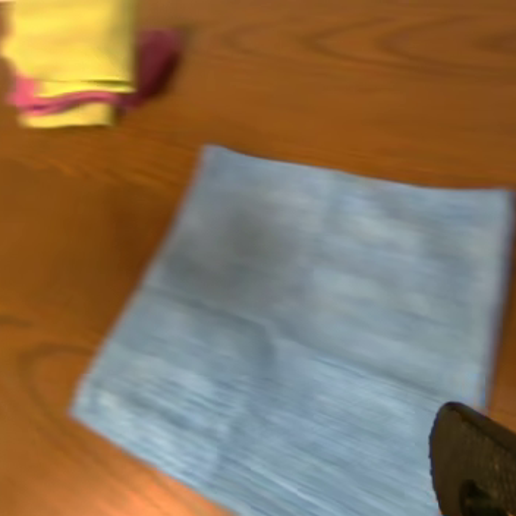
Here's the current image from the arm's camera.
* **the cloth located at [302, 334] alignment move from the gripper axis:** right 8 centimetres, down 14 centimetres
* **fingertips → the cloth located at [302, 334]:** 30 centimetres
